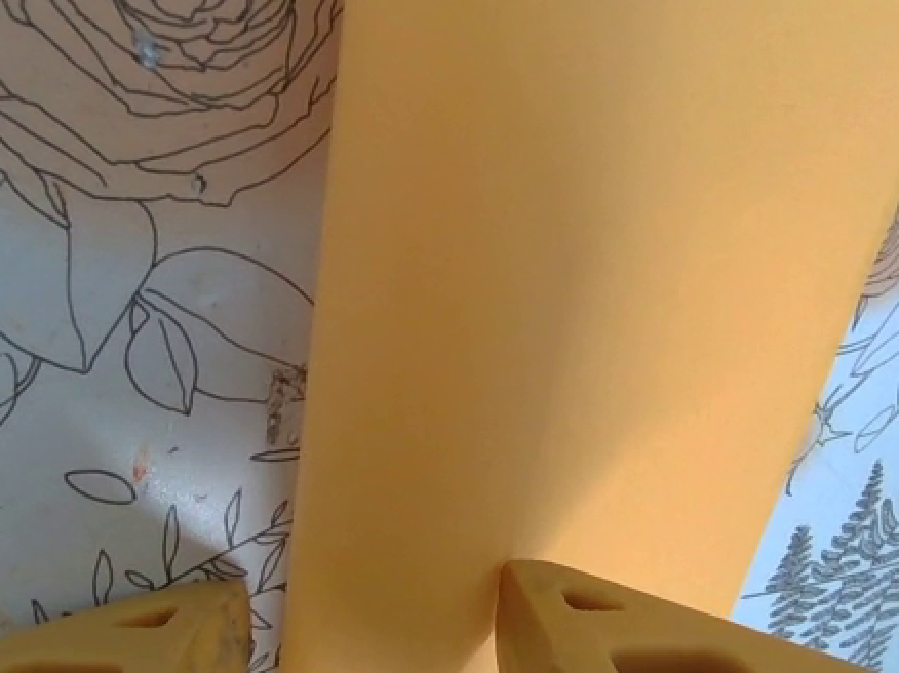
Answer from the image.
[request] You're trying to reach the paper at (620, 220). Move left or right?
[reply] right
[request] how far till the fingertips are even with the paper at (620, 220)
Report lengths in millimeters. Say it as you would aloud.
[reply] fifteen millimetres
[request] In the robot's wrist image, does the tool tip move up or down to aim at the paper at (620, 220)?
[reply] up
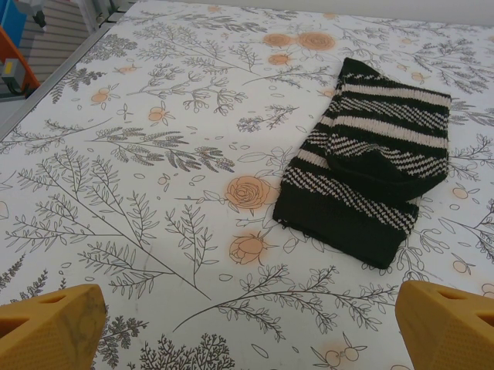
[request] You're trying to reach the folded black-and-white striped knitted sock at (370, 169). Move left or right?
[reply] right
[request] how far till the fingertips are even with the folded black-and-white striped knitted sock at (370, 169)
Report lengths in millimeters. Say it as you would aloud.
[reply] one hundred seven millimetres
